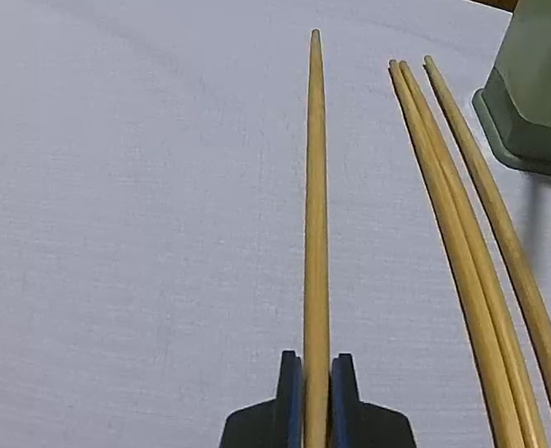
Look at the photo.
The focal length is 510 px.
Operator: From this vantage point, how far off is the surface at <119, 417>?
Robot: 11.9 cm
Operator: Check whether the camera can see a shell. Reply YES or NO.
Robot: NO
Operator: Along the viewing direction, how far away is the surface at <4, 69>?
Robot: 21.6 cm
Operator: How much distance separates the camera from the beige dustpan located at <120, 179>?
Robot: Not in frame
Operator: distance camera the long wooden chopstick located at <316, 205>
Robot: 17.3 cm
